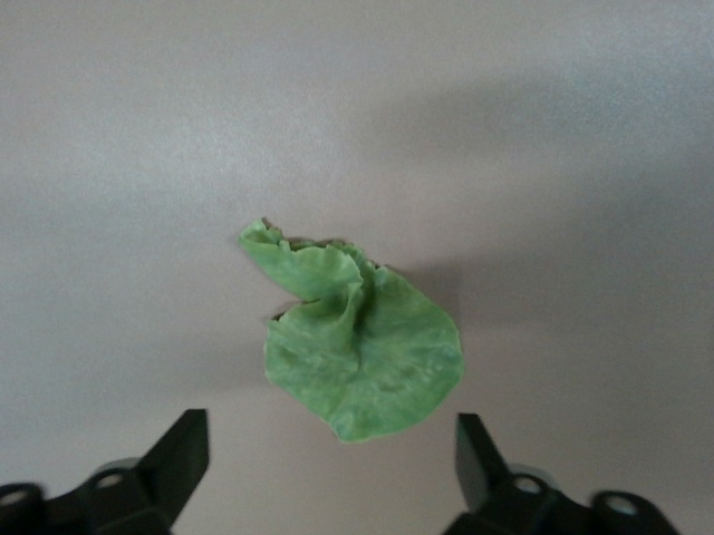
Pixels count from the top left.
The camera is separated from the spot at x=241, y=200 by 22.8 cm.
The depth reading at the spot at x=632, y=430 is 25.6 cm.
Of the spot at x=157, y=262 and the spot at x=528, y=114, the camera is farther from the spot at x=157, y=262.
